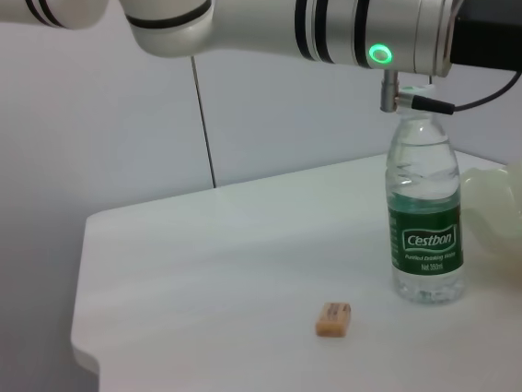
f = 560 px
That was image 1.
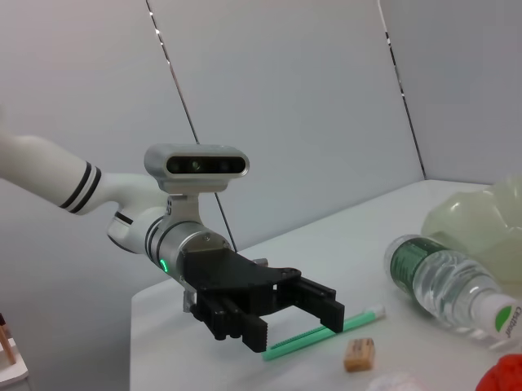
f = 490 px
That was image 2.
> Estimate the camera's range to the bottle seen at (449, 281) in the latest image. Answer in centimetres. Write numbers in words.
Forty-one centimetres.
